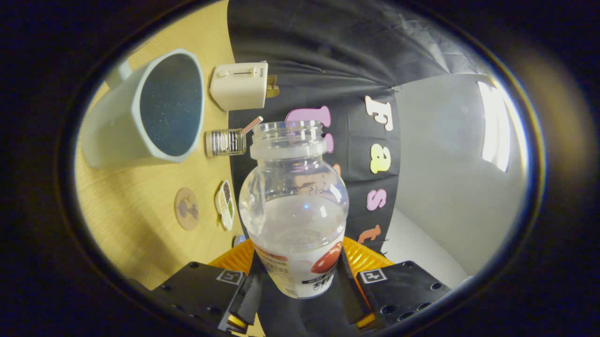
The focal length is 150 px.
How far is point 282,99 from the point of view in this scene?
763 millimetres

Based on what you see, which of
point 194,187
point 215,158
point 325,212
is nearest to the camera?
point 325,212

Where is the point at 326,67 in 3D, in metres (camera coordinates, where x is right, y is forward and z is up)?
(0.144, 0.741, 0.780)

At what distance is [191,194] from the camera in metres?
0.207

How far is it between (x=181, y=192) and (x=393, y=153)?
1.438m

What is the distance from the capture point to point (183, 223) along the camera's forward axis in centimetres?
15.8

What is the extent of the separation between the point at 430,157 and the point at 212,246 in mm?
1724

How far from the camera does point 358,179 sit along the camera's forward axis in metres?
1.032

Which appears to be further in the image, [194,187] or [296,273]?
[194,187]

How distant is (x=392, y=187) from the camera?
1243mm

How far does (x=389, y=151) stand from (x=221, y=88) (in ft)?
4.256

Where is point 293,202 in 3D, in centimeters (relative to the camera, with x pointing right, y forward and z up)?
(-0.5, 7.4, -1.6)

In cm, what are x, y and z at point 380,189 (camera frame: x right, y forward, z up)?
(63.6, 116.4, -14.3)

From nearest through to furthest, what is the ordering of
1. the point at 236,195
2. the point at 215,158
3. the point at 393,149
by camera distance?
the point at 215,158, the point at 236,195, the point at 393,149

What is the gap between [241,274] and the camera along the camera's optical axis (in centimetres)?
6.1

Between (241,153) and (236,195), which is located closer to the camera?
(241,153)

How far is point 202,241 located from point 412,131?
1.780m

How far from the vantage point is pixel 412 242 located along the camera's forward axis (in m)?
1.214

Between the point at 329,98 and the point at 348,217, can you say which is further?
the point at 348,217

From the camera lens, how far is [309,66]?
0.717 metres

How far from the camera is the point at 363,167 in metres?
1.040

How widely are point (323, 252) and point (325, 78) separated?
108.2 cm

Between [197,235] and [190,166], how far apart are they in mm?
135
